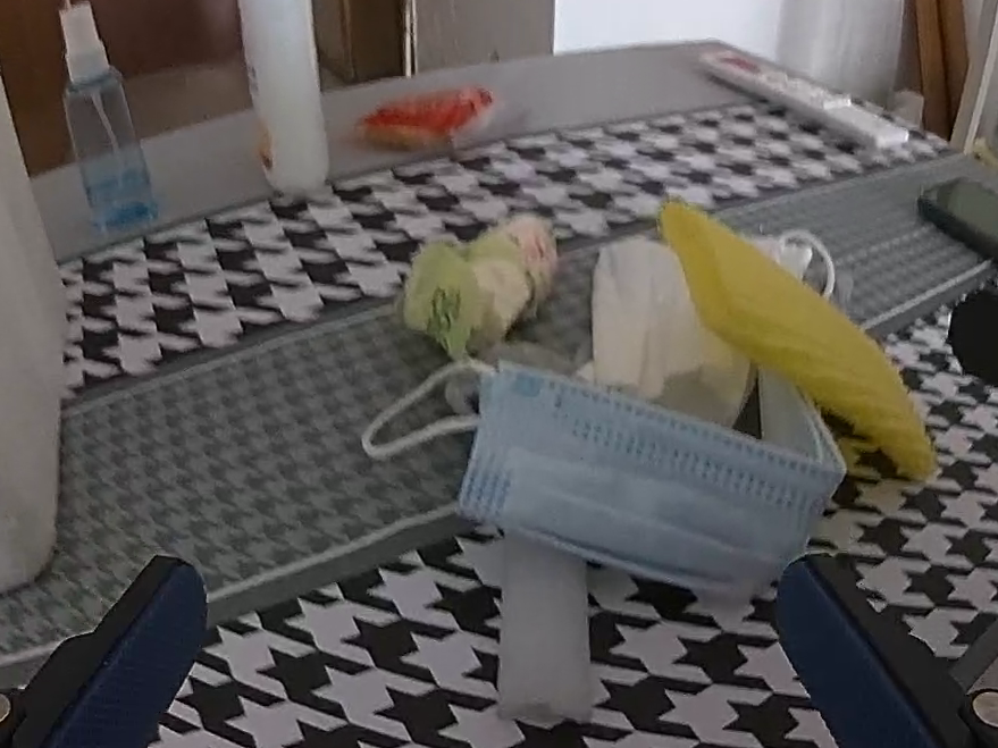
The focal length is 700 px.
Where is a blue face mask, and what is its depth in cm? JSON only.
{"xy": [638, 487], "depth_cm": 16.7}
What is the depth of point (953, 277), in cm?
30.2
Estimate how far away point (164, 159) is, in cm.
41.4
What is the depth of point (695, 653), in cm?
16.5
